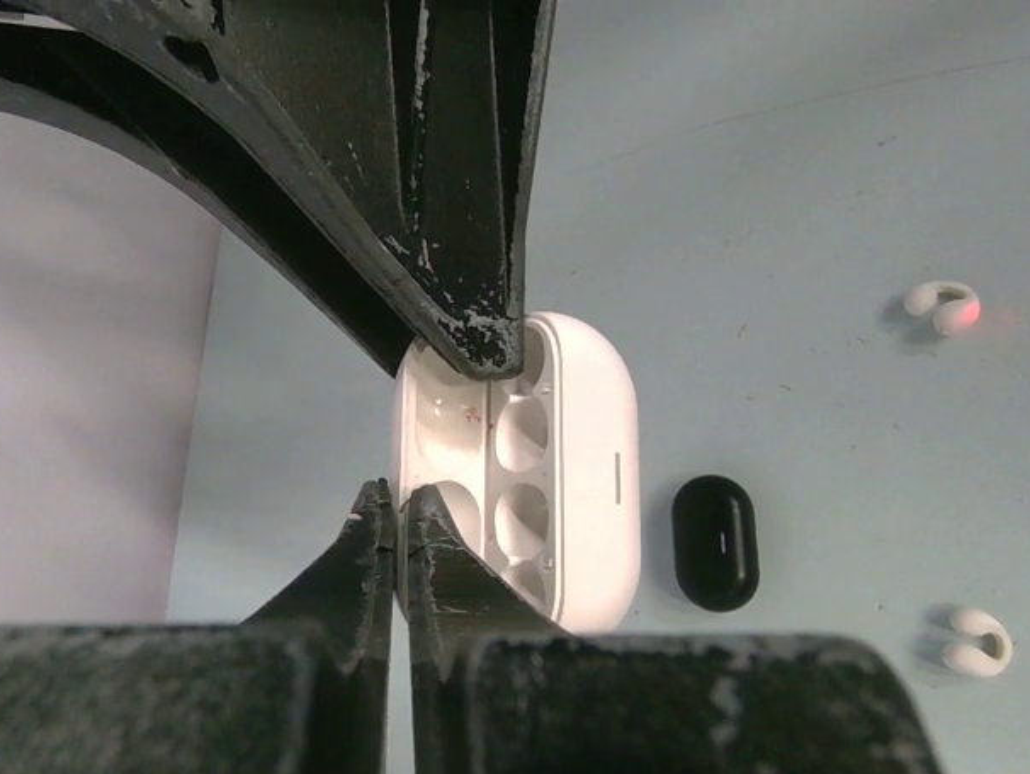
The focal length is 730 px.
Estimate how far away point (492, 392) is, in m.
0.152
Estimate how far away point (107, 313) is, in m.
0.599
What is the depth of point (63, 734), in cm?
3.1
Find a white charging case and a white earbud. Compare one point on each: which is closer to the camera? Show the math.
White charging case: pixel (522, 443), depth: about 14.5 cm
White earbud: pixel (947, 298), depth: about 33.0 cm
Depths: 14.5 < 33.0
Closer to the camera: white charging case
